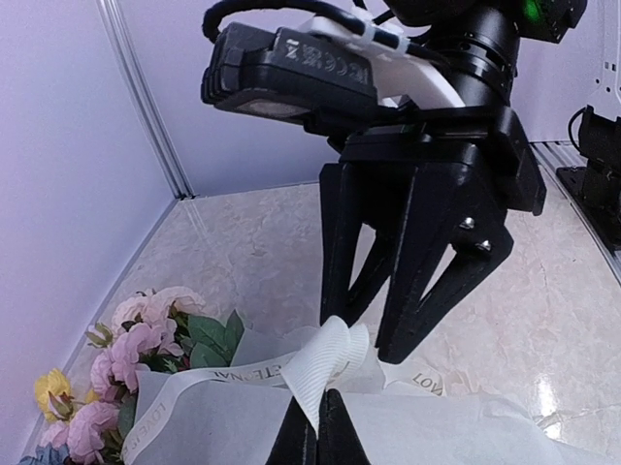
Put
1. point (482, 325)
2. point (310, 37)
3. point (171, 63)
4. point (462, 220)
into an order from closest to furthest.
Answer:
point (310, 37) → point (462, 220) → point (482, 325) → point (171, 63)

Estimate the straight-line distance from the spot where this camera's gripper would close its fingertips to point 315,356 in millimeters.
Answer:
15

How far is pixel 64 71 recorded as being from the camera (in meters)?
0.416

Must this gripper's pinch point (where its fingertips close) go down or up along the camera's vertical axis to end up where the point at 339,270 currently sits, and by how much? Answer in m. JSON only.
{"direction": "up", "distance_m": 0.034}

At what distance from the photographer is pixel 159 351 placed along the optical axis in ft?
0.998

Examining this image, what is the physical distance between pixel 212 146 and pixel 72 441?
0.587 meters

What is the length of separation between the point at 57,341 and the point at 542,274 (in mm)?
652

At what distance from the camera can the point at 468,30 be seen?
0.141 meters

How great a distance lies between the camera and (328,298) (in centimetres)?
15.6

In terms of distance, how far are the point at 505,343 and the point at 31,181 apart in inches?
24.41

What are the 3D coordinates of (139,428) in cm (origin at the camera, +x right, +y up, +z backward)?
(-14.0, -15.9, -22.4)

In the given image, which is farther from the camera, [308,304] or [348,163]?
[308,304]

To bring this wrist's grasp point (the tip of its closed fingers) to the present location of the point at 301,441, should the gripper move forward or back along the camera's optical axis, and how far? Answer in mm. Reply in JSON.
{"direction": "back", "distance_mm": 28}

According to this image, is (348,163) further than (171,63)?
No

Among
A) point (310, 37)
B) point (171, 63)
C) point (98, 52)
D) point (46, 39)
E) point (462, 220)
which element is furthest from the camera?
point (171, 63)

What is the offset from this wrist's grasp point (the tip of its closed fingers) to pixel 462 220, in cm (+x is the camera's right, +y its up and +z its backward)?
(5.3, 5.5, -2.2)

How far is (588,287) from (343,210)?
1.122 ft

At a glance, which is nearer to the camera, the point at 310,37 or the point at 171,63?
the point at 310,37

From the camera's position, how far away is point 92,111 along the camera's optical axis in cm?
48.6

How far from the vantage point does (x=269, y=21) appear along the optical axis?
502 mm

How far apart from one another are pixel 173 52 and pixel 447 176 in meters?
0.629

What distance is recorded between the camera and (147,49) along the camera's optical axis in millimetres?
552

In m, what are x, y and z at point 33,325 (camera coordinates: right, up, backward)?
(-0.383, -0.128, -0.352)

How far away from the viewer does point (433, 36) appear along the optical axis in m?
0.152

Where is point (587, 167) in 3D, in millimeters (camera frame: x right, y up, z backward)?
(392, 94, -371)

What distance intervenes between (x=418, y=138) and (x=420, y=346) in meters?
0.243

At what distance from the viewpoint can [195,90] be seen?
1.968ft
